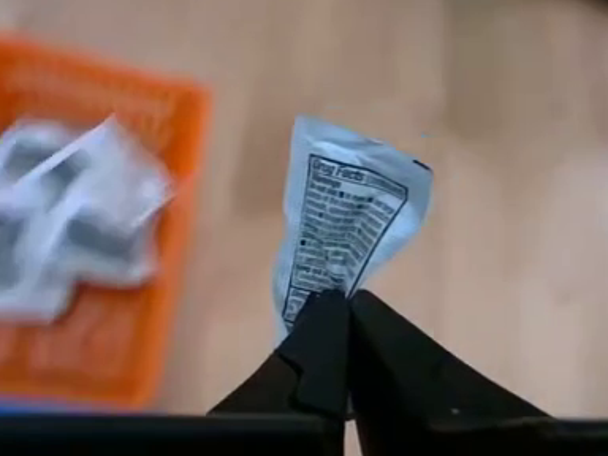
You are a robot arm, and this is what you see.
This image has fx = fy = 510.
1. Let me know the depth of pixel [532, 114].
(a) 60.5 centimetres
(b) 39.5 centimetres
(b)
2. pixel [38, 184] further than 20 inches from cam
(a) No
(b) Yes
(a)
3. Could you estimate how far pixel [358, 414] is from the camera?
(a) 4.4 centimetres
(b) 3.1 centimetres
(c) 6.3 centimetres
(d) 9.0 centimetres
(d)
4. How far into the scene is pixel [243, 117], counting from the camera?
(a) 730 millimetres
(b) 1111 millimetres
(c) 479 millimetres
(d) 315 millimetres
(d)
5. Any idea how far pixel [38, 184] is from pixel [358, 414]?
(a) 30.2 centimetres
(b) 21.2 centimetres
(b)
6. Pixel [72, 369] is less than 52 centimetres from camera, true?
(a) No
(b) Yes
(b)
